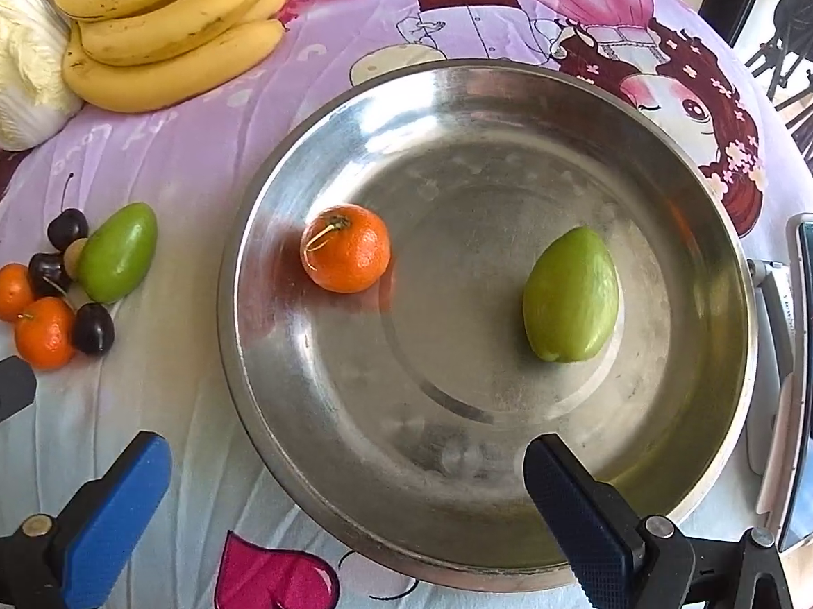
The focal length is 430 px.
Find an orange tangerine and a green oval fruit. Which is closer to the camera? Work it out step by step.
Orange tangerine: pixel (347, 248), depth ≈ 16.6 cm
Green oval fruit: pixel (569, 304), depth ≈ 14.2 cm
Comparison: 14.2 < 16.6
Closer to the camera: green oval fruit
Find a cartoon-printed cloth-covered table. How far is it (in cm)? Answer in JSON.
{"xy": [170, 210], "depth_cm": 22.3}
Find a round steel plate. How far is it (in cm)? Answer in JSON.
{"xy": [705, 210], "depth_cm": 14.7}
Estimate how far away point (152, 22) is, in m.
0.214
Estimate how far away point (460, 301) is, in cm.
18.3
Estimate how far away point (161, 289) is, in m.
0.207
